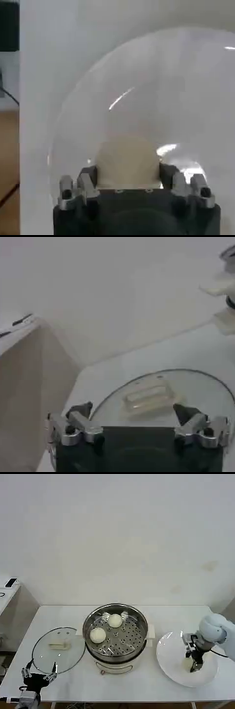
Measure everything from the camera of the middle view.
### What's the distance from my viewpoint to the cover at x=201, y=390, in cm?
40.2 centimetres

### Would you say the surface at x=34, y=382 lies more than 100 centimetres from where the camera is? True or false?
false

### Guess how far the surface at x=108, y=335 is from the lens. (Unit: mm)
699 millimetres

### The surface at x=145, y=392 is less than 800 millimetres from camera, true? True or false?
true

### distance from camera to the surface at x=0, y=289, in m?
0.665 metres

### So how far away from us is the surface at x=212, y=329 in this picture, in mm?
604 millimetres

